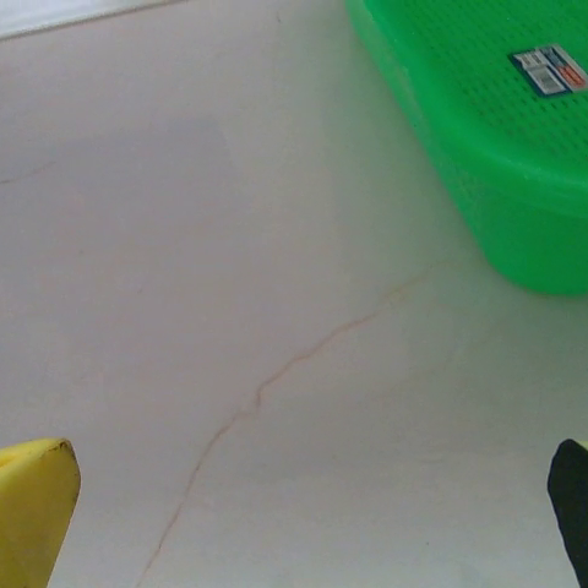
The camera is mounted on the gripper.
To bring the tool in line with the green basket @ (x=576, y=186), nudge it right.
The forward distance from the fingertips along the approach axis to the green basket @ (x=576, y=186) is 61 millimetres.
